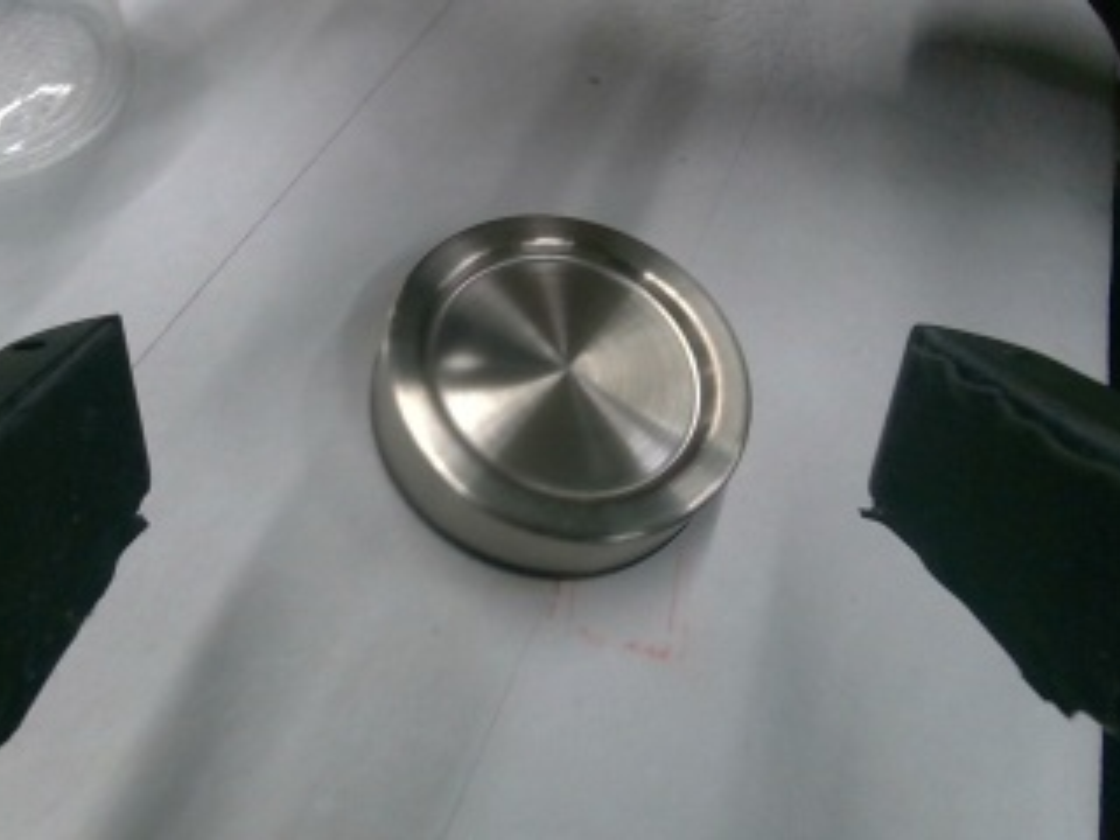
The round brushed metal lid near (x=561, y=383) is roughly 6.9 cm across.
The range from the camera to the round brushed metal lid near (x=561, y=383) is 14.5 cm.
